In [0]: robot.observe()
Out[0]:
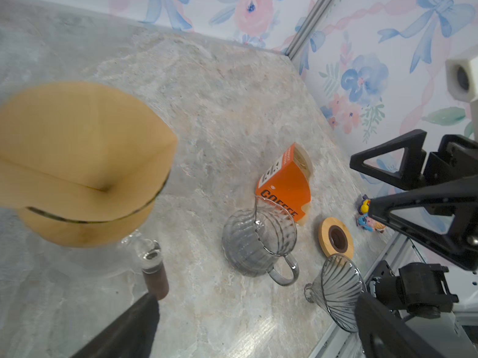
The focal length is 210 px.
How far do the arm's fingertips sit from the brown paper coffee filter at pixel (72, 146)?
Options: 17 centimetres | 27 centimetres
17 centimetres
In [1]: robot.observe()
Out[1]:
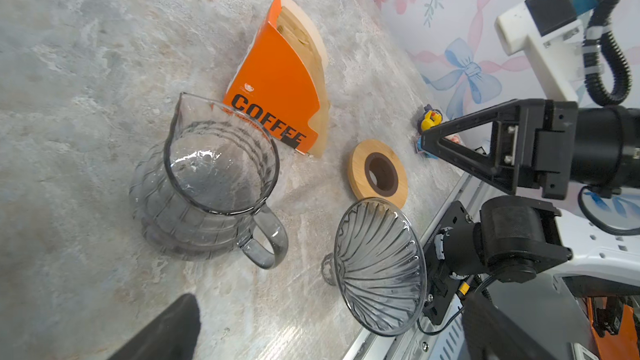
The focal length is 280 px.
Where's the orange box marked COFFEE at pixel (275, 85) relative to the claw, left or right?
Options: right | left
left
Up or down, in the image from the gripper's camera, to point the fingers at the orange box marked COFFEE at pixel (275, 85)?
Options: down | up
up
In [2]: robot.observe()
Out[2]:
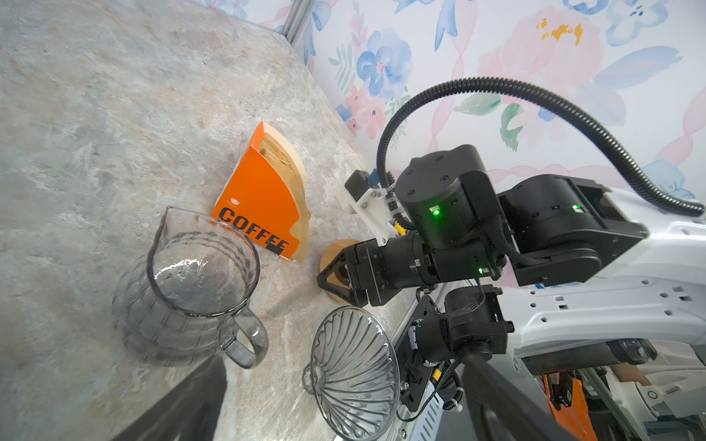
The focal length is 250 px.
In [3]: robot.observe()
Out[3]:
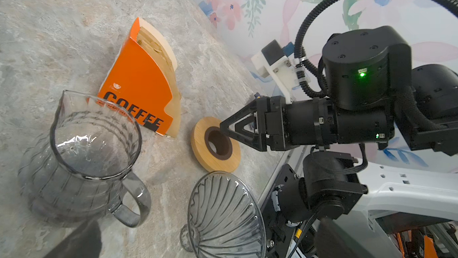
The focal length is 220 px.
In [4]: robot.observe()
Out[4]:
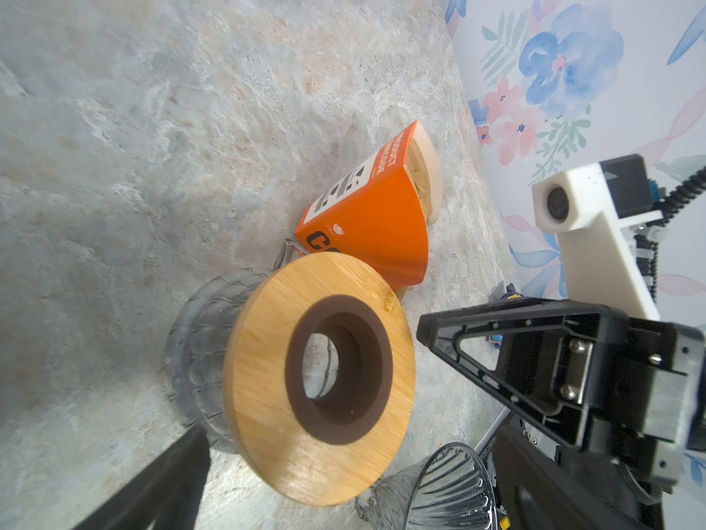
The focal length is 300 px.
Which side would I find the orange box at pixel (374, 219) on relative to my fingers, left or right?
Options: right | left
right
